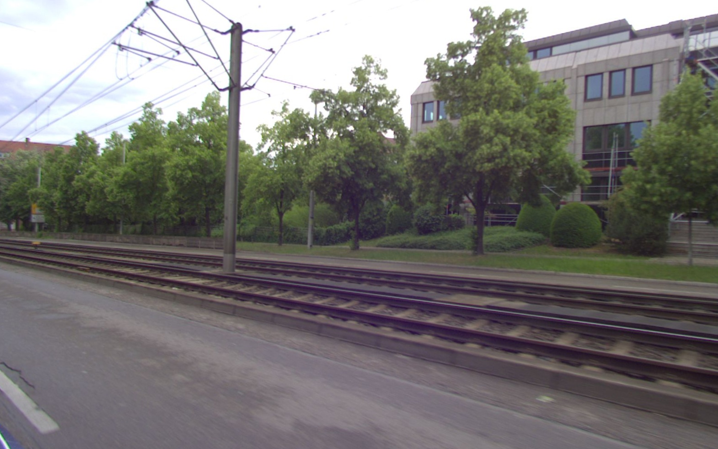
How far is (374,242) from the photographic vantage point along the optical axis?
34.2 metres

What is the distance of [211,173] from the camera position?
1438 inches

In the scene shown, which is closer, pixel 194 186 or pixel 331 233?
pixel 331 233

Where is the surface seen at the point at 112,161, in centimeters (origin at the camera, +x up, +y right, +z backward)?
(698, -2780, -5160)

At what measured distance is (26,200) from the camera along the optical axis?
71.0 m

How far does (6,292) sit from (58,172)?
55.4 metres

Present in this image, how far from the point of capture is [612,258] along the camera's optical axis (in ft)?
70.9

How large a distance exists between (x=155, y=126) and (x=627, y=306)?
149 ft

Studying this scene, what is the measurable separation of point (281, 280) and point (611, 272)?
1205cm

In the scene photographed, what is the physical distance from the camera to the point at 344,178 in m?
23.5

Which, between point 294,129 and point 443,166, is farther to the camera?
point 294,129

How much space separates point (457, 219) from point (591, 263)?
13.5m

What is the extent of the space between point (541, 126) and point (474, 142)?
14.8 feet

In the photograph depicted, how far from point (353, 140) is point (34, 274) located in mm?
17517

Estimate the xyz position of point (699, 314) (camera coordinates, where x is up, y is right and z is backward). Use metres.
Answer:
(-1.50, 5.86, -7.82)

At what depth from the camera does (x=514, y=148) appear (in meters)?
17.7

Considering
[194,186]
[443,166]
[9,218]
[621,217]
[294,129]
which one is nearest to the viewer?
[443,166]

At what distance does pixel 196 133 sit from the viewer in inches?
1445

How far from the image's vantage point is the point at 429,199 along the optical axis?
23.3m

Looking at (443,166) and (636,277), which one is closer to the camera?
(636,277)

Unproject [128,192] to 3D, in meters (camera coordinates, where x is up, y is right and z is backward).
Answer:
(2.84, -21.17, -41.95)

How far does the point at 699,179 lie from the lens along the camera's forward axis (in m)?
14.9

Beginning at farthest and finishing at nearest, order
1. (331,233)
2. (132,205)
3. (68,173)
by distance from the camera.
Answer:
(68,173) → (132,205) → (331,233)
